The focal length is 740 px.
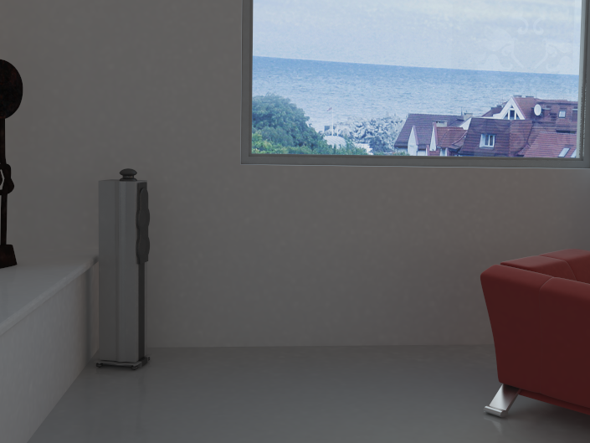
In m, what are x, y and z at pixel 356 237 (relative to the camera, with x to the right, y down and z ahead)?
(0.41, 0.10, 4.92)

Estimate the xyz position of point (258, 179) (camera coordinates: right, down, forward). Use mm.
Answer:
(-239, -274, 4841)

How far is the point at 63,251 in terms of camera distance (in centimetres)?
471

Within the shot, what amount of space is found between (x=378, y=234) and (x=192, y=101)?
58.6 inches

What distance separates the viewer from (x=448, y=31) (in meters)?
4.91

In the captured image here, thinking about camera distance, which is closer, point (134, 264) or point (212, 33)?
point (134, 264)

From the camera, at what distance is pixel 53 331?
12.6 feet

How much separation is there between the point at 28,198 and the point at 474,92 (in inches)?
118

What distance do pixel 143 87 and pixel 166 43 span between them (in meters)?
0.31

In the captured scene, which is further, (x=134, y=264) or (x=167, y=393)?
(x=134, y=264)

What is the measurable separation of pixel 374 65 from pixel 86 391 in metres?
2.69

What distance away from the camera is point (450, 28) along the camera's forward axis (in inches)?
193

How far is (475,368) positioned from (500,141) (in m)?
1.55

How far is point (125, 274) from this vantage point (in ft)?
14.5

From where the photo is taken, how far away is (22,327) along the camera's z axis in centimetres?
333

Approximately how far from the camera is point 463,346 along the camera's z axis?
4.99 m

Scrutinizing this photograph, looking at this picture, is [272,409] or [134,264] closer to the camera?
[272,409]

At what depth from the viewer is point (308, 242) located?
16.1 ft

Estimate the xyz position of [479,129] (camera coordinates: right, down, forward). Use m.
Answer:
(1.26, -0.63, 5.00)

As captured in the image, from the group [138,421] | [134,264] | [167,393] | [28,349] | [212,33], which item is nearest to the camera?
[28,349]

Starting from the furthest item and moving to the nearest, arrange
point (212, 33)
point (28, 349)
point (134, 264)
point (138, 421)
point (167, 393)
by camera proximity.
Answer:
1. point (212, 33)
2. point (134, 264)
3. point (167, 393)
4. point (138, 421)
5. point (28, 349)

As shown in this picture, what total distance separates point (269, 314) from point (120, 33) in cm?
205

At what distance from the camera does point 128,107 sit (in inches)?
187
